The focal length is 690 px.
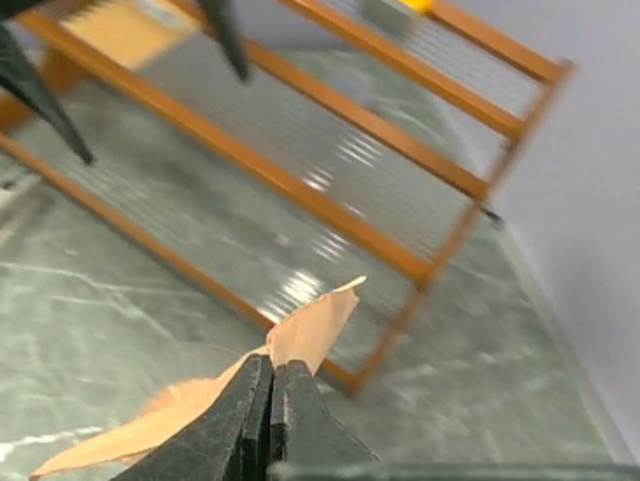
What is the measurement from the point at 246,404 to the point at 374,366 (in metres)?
0.55

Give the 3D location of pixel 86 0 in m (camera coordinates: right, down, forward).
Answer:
(-0.229, -0.234, 0.686)

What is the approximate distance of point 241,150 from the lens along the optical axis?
60.4cm

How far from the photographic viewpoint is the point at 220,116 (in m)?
0.64

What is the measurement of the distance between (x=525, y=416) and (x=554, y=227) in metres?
0.23

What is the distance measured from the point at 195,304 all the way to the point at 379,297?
19.8cm

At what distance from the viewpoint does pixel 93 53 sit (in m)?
0.63

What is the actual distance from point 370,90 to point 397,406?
0.41m

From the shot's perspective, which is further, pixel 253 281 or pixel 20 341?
pixel 253 281

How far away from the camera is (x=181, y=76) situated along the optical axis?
0.66 metres

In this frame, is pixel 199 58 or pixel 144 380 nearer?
pixel 144 380

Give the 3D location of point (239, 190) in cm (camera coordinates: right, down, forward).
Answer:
(-9.2, -5.6, 79.1)

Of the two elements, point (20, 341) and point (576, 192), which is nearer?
point (20, 341)

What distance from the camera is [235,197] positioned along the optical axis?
2.574ft

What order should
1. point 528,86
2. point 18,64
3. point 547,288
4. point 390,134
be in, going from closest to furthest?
point 18,64 < point 528,86 < point 390,134 < point 547,288

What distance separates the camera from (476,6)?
0.91 m

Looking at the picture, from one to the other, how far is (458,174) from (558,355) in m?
0.26

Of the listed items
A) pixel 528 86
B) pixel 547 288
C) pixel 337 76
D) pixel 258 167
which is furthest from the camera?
pixel 337 76

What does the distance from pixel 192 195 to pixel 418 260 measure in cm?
30.4

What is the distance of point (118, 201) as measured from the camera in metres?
0.74

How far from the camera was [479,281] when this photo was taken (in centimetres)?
79.9

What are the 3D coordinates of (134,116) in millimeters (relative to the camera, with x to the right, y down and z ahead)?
(-221, -146, 824)

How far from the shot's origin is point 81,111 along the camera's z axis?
809 millimetres
